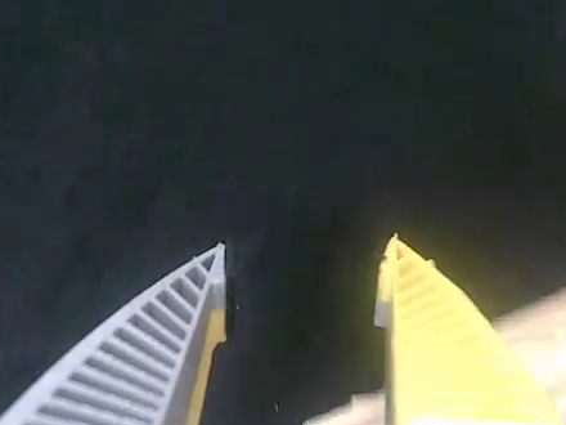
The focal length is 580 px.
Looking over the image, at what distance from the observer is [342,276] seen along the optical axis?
0.17 meters

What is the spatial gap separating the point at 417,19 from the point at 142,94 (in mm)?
88

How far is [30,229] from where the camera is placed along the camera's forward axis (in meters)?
0.16

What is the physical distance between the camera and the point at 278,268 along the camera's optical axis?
0.17 meters

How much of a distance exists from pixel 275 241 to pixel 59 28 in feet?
0.28

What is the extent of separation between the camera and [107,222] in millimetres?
165

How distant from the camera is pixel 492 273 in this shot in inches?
7.06

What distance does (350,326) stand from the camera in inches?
6.80

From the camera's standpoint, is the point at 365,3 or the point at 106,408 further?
the point at 365,3

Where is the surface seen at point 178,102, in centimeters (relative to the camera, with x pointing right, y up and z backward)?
(-3.1, 3.2, -16.9)

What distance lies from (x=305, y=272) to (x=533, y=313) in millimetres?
72

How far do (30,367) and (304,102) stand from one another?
0.346 feet

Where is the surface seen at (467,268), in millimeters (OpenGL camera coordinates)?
(56, -17, -178)

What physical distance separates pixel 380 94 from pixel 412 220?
40 millimetres

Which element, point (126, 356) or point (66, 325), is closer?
point (126, 356)

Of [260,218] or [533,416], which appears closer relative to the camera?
[533,416]

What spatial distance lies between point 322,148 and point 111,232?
0.07 m

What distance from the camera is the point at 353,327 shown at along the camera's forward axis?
17.3 centimetres

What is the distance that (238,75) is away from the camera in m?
0.17

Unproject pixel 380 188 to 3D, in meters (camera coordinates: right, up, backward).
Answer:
(0.029, 0.007, -0.176)

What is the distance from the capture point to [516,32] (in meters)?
0.18
